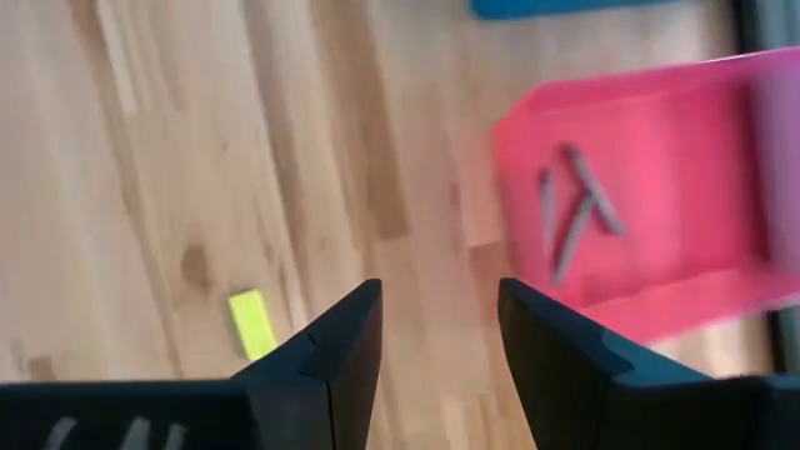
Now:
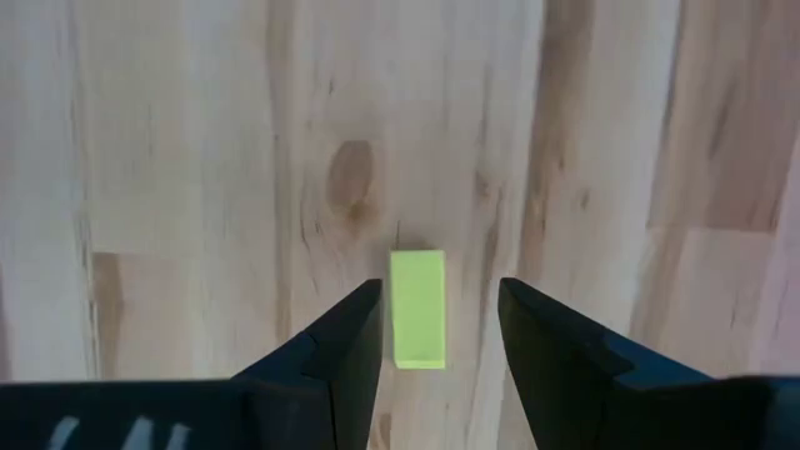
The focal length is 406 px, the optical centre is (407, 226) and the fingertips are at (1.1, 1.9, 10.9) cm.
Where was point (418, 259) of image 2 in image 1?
[245, 298]
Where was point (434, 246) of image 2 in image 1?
[252, 288]
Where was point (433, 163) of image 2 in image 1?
[239, 247]
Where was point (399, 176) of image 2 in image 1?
[223, 258]
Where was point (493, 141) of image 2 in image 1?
[267, 228]
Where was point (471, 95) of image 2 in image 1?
[249, 209]
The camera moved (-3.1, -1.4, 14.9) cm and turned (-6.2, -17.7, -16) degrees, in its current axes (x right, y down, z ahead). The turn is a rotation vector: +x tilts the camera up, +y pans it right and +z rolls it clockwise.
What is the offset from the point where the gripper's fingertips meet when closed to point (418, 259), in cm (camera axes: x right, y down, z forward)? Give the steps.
Same point in image 1: (245, 298)
Lens distortion: small
Without the rotation = (245, 298) rotated by (6.2, 17.7, 16) degrees = (371, 223)
Parallax in x = 371 - 418 = -47 px
Pixels from centre = 371 - 407 = -36 px
Depth = (focal length * move right - pixels from centre * move ahead) / parallax = (406 * (-3.1) - (-36) * 14.9) / (-47) = (-1258.6 - (-536.4)) / (-47) = -722.2 / (-47) = 15.4 cm
Right of the camera = (x - centre x) * depth / focal length = (418 - 407) * 15.4 / 406 = 0.4 cm
Down from the camera = (y - centre y) * depth / focal length = (259 - 226) * 15.4 / 406 = 1.3 cm
From the fingertips = (right, down, depth) - fingertips = (0.4, 1.3, 15.4) - (1.1, 1.9, 10.9) = (-0.7, -0.6, 4.5) cm
Would the fingertips close on that exact spot? no
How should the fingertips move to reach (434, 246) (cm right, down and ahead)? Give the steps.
Same point in image 1: (252, 288)
Lens distortion: small
Without the rotation = (252, 288) rotated by (6.2, 17.7, 16) degrees = (379, 216)
Parallax in x = 379 - 434 = -55 px
Pixels from centre = 379 - 407 = -28 px
Depth = (focal length * move right - pixels from centre * move ahead) / parallax = (406 * (-3.1) - (-28) * 14.9) / (-55) = (-1258.6 - (-417.2)) / (-55) = -841.4 / (-55) = 15.3 cm
Right of the camera = (x - centre x) * depth / focal length = (434 - 407) * 15.3 / 406 = 1.0 cm
Down from the camera = (y - centre y) * depth / focal length = (246 - 226) * 15.3 / 406 = 0.8 cm
From the fingertips = (right, down, depth) - fingertips = (1.0, 0.8, 15.3) - (1.1, 1.9, 10.9) = (-0.1, -1.1, 4.4) cm
Would the fingertips close on that exact spot? no
